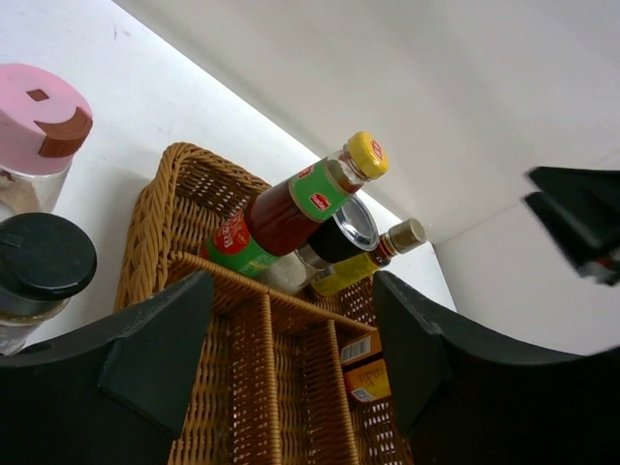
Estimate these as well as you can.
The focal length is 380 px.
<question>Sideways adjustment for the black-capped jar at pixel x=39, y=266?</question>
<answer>10.2 centimetres to the left</answer>
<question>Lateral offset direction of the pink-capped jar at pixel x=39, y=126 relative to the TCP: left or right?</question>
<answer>left</answer>
